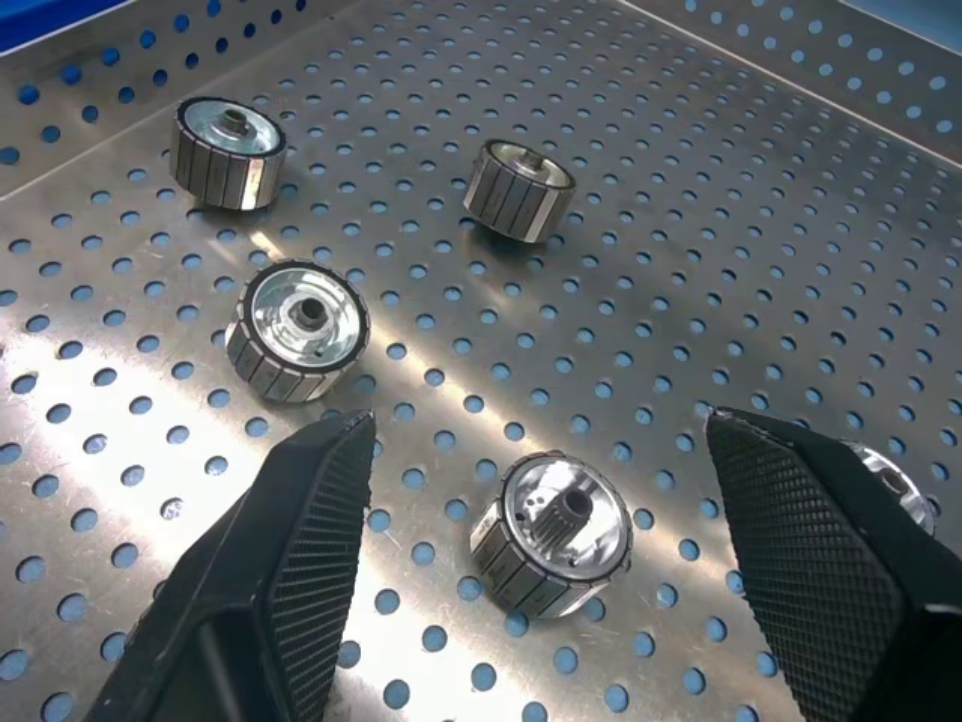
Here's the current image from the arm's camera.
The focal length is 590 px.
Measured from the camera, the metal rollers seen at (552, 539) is 145 millimetres away.
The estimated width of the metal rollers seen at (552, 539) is 43 millimetres.
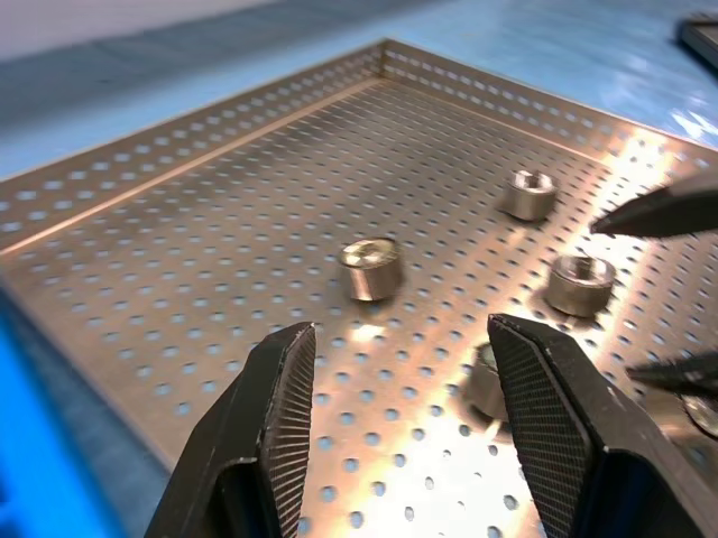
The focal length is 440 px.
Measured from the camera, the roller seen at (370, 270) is 240 millimetres away.
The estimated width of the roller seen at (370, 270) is 31 millimetres.
